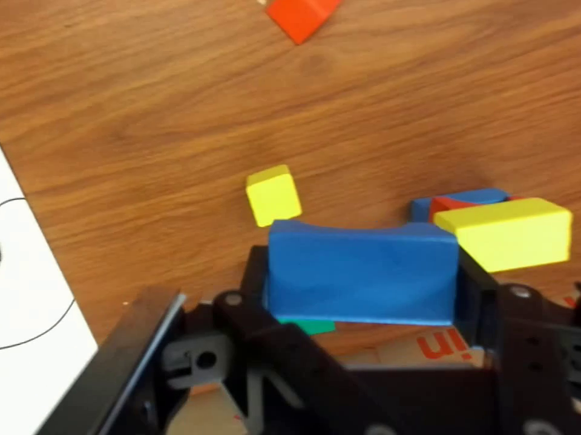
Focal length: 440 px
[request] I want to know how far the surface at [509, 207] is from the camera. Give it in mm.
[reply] 255
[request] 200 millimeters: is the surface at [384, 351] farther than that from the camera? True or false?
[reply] True.
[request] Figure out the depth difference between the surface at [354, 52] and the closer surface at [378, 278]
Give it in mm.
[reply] 141
